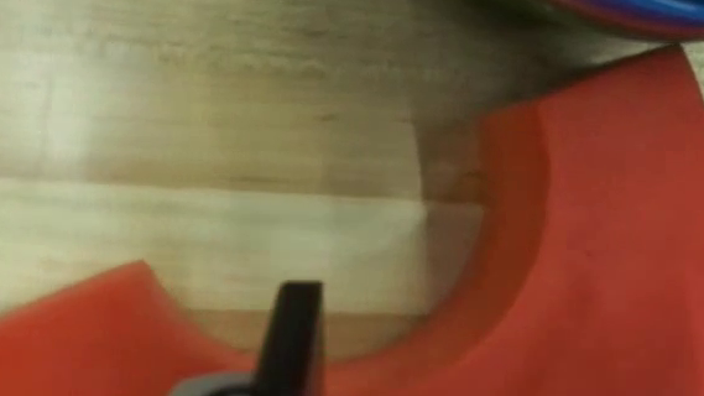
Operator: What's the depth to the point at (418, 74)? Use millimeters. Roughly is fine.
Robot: 206 millimeters.
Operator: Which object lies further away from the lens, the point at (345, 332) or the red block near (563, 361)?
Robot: The point at (345, 332).
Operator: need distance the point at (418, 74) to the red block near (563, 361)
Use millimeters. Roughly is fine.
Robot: 73 millimeters.
